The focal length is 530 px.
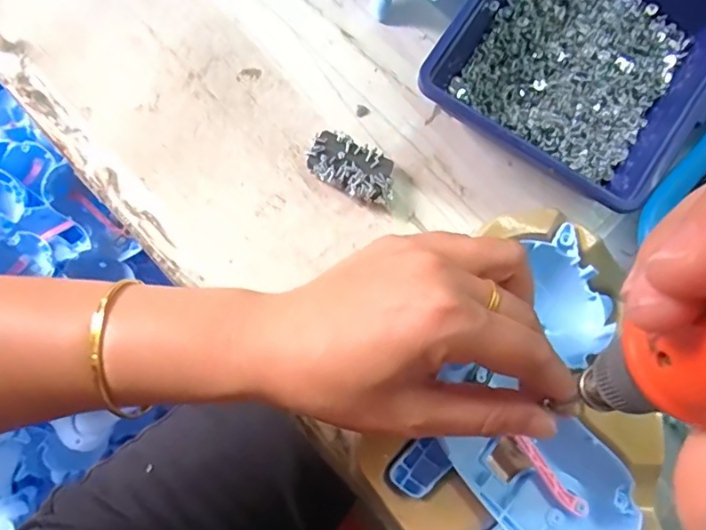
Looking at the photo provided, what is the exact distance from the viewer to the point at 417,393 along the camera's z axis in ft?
0.670

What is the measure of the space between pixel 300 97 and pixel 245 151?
5.4cm

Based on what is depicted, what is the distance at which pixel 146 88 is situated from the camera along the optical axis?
0.343m

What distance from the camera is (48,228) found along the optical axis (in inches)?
23.45

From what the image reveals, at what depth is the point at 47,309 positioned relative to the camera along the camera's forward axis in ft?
0.752

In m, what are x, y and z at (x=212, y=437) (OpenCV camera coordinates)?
(-0.103, 0.127, 0.390)

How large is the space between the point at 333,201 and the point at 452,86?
0.336 ft

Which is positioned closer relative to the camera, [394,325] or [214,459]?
[394,325]

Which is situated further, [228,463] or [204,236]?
[228,463]

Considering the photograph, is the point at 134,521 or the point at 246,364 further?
the point at 134,521

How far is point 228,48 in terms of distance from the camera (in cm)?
35.9

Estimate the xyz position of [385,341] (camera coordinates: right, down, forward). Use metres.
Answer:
(0.012, 0.028, 0.193)

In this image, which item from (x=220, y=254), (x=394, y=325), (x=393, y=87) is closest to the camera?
(x=394, y=325)

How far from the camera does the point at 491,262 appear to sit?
220mm

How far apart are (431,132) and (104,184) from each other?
0.689ft

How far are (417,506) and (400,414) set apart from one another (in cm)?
8.9

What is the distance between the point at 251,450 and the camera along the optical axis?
38.7cm

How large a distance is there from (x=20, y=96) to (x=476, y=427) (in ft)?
1.113

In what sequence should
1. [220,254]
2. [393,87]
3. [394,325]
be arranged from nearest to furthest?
[394,325]
[220,254]
[393,87]

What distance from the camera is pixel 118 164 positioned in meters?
0.335

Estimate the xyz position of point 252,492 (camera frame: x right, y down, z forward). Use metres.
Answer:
(-0.072, 0.163, 0.382)

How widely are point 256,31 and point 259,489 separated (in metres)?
0.322

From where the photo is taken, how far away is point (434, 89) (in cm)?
30.8
